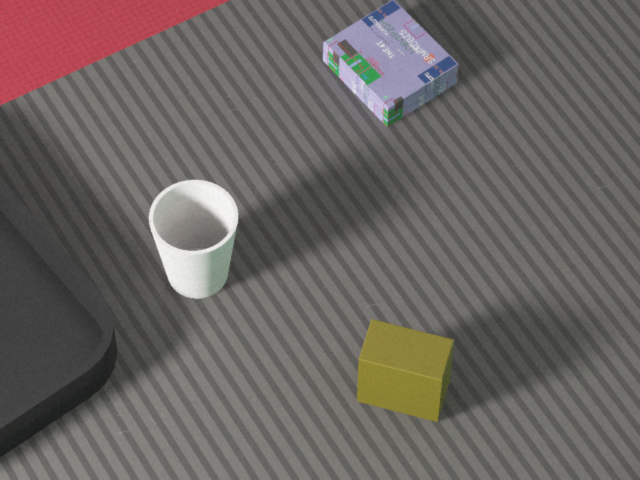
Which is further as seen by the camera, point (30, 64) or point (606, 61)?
point (30, 64)

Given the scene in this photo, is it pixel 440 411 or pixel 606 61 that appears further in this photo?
pixel 606 61

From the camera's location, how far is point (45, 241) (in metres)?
1.756

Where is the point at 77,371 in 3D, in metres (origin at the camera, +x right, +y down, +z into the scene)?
(-0.184, 0.100, 1.693)

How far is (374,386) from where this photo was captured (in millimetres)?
1697

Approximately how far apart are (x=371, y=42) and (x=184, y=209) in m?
0.241

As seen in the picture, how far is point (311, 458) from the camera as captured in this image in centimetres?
169.9

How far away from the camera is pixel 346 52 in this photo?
73.80 inches

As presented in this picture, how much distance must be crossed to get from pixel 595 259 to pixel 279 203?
0.261 meters

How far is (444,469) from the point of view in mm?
1695

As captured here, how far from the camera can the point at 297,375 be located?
173.8 cm

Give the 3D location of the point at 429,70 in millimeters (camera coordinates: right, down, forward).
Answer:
(92, -142, 1865)

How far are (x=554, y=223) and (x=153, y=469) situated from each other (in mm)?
389

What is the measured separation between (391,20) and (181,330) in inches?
13.27

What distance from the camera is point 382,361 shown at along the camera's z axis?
166.9 centimetres

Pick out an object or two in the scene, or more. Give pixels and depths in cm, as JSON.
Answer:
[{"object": "box", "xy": [404, 370], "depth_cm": 166.5}]

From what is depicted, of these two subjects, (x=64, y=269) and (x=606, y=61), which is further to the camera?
(x=606, y=61)

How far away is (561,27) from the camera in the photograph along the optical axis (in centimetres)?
192.5
